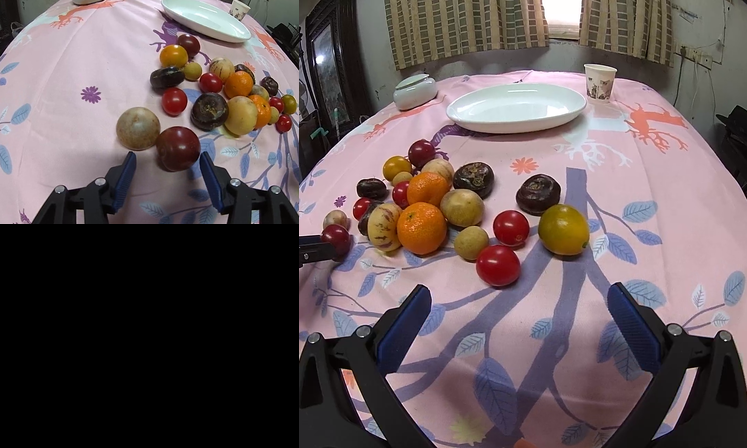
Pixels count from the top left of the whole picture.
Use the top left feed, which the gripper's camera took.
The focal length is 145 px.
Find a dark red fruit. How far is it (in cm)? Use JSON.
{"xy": [178, 148], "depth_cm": 11.0}
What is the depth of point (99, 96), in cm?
15.6
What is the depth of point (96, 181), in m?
0.07
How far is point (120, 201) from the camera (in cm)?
6.9
